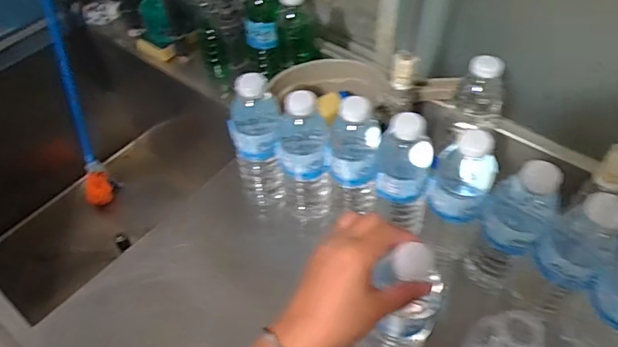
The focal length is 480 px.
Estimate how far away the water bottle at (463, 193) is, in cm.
53.9
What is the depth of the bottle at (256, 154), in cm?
63.7
